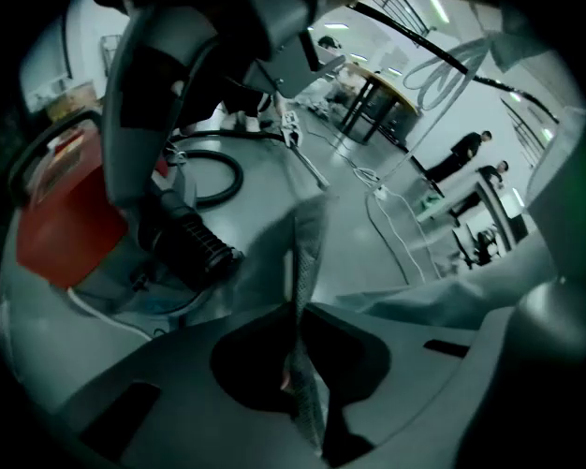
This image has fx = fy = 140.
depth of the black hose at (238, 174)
63.8 centimetres
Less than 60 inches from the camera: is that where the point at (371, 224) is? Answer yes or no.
yes
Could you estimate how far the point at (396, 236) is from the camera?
86.1 centimetres
